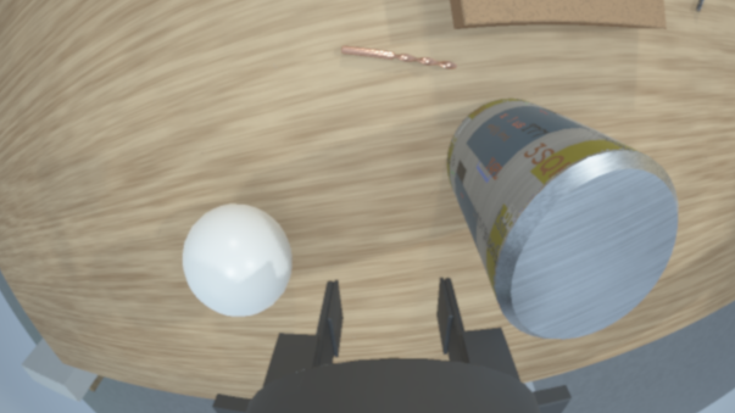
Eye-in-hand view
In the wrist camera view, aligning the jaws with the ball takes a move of 0.075 metres left and 0.003 metres up.
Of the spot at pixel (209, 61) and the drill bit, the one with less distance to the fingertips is the drill bit.
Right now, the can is 0.080 metres from the gripper tips.
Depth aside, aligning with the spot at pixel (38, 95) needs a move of 0.301 metres left and 0.104 metres up.
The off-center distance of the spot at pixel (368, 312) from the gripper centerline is 0.013 metres left.
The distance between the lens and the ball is 0.154 metres.
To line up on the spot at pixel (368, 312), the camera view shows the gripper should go down.
